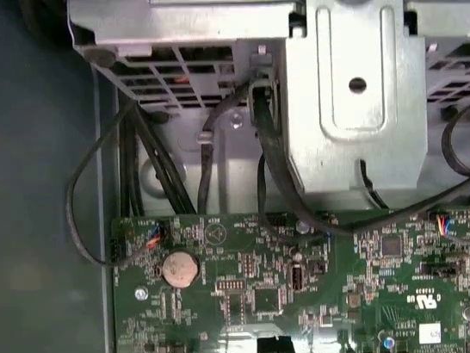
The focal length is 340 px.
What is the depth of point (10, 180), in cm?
11.9
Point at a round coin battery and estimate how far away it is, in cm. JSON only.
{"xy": [178, 269], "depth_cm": 19.1}
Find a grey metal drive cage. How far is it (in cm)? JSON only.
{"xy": [357, 103], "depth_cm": 11.6}
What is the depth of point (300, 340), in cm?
19.9
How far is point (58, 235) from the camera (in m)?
0.147
